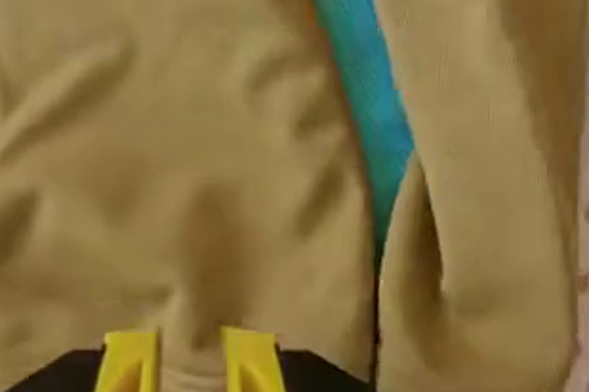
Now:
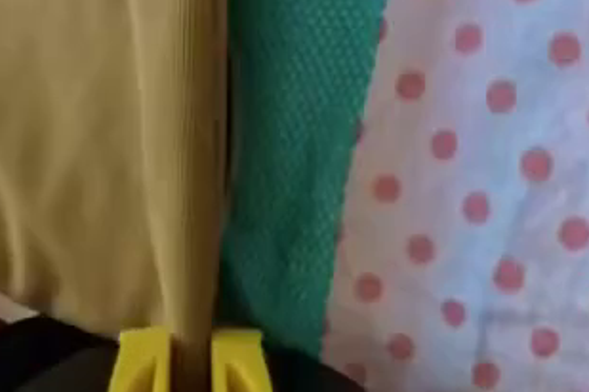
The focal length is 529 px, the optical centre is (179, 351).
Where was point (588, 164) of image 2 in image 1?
out of view
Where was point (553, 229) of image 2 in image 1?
out of view
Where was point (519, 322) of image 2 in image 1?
out of view
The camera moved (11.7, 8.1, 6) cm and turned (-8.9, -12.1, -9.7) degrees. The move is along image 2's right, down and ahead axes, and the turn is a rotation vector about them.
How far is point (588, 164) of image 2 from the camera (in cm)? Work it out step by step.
In image 1: out of view, so can't triangulate
Depth by eye ≈ 10.5 cm
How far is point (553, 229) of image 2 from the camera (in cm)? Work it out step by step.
In image 1: out of view, so can't triangulate
Depth by eye ≈ 11.6 cm
